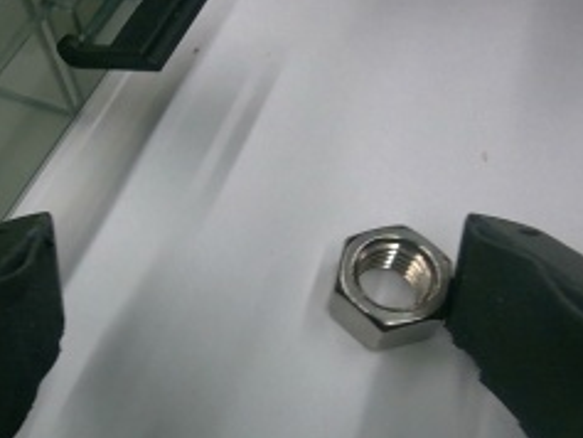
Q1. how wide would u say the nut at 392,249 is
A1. 1.9 cm

